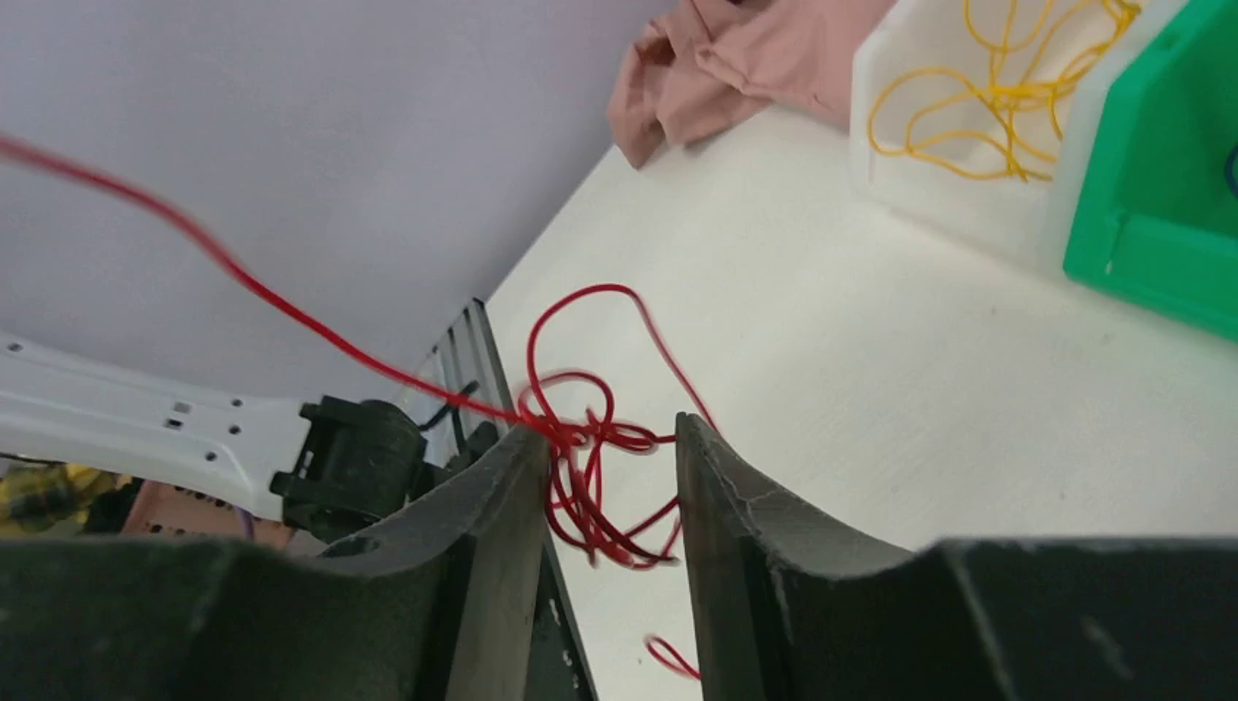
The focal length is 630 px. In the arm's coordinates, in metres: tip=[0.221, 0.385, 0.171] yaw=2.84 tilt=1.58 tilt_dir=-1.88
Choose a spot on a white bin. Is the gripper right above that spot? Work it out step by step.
White bin: at (1008, 215)
Spot straight below the gripper: (906, 597)
Error right in the image: about 0.094 m
Error up in the image: about 0.113 m
Image right, in the arm's axes = (cos(yaw), sin(yaw)) = (cos(2.84), sin(2.84)) = (-0.955, 0.297)
Image up, in the arm's axes = (-sin(yaw), cos(yaw)) = (-0.297, -0.955)
Move = error right * image right + error up * image up = 0.094 * (-0.955, 0.297) + 0.113 * (-0.297, -0.955) = (-0.123, -0.080) m
New position = tip + move = (0.221, 0.385) + (-0.123, -0.080) = (0.098, 0.305) m
Length of the move = sqrt((-0.123)^2 + (-0.080)^2) = 0.147 m
Lined up (within 0.02 m)? 0.147 >= 0.02, so no
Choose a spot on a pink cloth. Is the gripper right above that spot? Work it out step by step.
Pink cloth: at (724, 57)
Spot straight below the gripper: (906, 597)
Error right in the image: about -0.001 m
Error up in the image: about 0.375 m
Image right, in the arm's axes = (cos(yaw), sin(yaw)) = (cos(2.84), sin(2.84)) = (-0.955, 0.297)
Image up, in the arm's axes = (-sin(yaw), cos(yaw)) = (-0.297, -0.955)
Move = error right * image right + error up * image up = -0.001 * (-0.955, 0.297) + 0.375 * (-0.297, -0.955) = (-0.110, -0.358) m
New position = tip + move = (0.221, 0.385) + (-0.110, -0.358) = (0.111, 0.027) m
Length of the move = sqrt((-0.110)^2 + (-0.358)^2) = 0.375 m
Lined up (within 0.02 m)? 0.375 >= 0.02, so no
